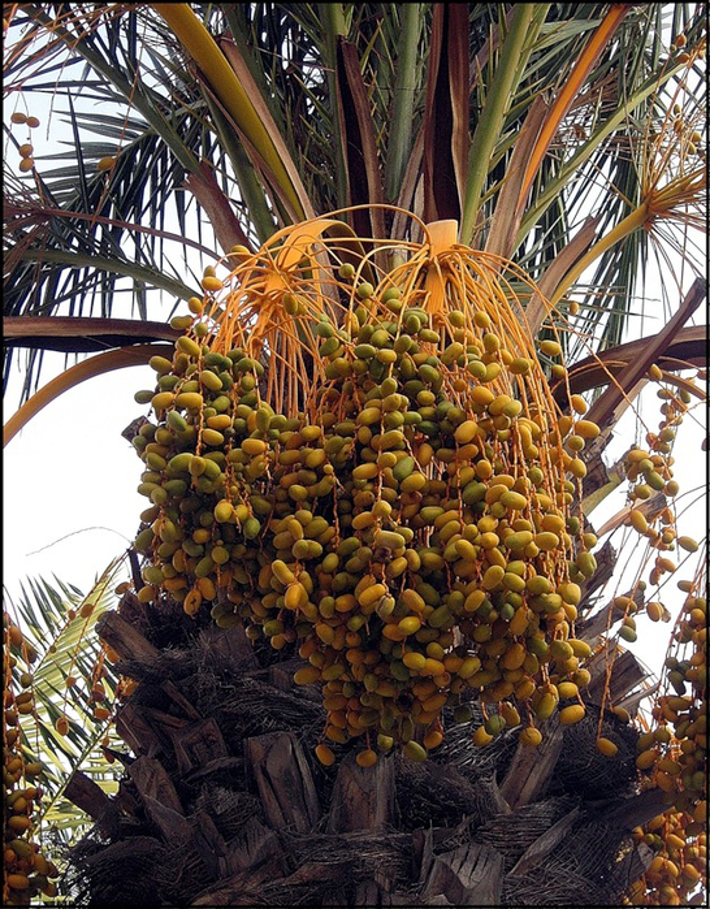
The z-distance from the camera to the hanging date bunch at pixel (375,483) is 169 cm.
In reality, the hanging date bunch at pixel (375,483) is 51 cm wide.
